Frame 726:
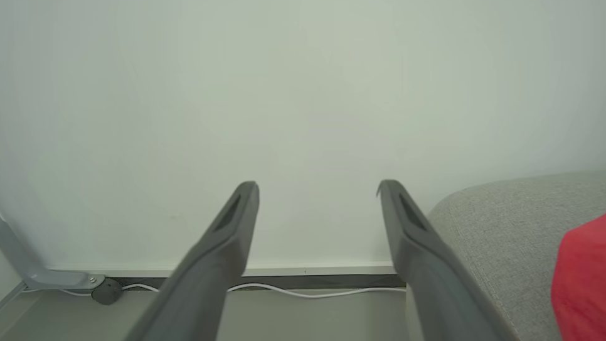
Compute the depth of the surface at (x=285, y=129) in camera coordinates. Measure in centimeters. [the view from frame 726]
Approximately 48.5 cm
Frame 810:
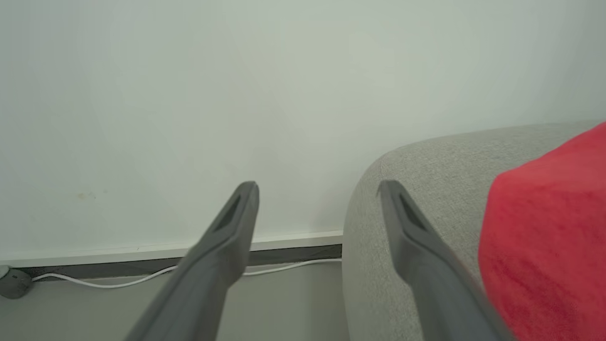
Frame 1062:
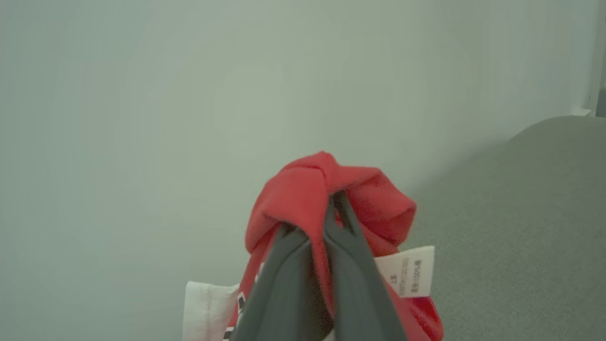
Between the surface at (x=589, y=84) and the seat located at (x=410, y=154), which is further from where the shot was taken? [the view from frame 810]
The surface at (x=589, y=84)
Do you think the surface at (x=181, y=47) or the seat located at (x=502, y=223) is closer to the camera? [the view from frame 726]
The seat located at (x=502, y=223)
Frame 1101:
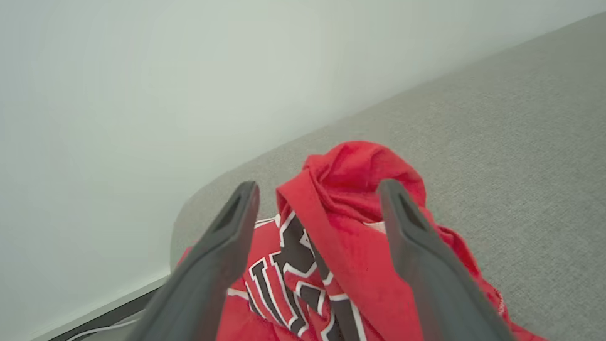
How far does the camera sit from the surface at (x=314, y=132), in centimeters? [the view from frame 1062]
Approximately 50.8 cm
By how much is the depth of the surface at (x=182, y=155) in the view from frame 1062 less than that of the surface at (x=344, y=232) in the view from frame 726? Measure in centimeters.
14.4 cm
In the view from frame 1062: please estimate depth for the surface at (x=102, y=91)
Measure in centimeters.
Approximately 35.0 cm
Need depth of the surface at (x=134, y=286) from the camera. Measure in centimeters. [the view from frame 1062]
Approximately 46.5 cm
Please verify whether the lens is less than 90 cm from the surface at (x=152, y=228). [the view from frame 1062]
Yes
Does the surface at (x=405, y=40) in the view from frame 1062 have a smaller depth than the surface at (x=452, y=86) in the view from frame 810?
No
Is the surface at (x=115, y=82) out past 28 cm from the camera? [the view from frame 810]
Yes
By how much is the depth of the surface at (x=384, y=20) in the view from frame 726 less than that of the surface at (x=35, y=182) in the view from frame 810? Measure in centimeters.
9.3 cm
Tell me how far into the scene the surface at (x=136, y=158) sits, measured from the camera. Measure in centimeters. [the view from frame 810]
Approximately 47.1 cm
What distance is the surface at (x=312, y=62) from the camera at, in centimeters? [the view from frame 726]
Approximately 43.1 cm
